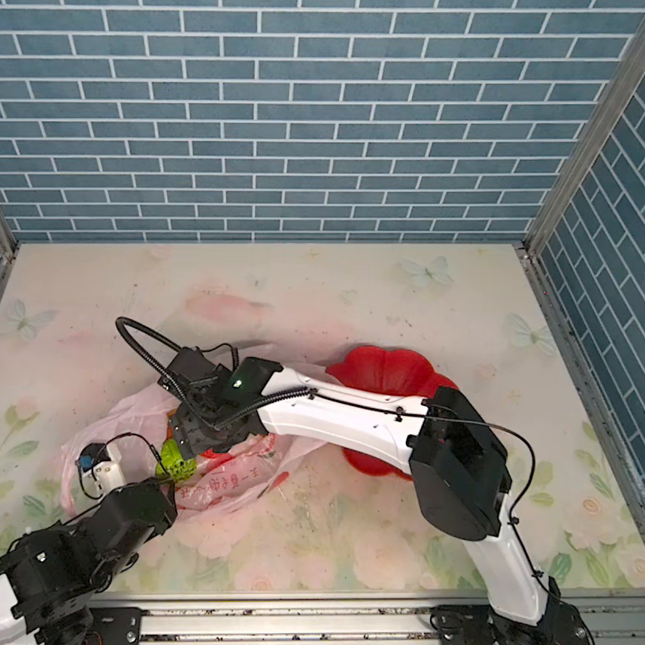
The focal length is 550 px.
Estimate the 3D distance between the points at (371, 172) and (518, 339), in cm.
43.9
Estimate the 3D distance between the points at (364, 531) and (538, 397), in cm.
42.2
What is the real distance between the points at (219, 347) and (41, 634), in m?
0.40
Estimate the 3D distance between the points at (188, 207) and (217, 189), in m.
0.08
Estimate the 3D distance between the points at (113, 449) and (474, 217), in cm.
90.6
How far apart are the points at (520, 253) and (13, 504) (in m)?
1.14
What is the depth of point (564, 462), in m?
0.92
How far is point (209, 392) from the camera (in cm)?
67.7
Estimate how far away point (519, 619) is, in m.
0.63
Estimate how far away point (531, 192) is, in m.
1.17
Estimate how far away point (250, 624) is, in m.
0.77
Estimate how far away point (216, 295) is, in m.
1.15
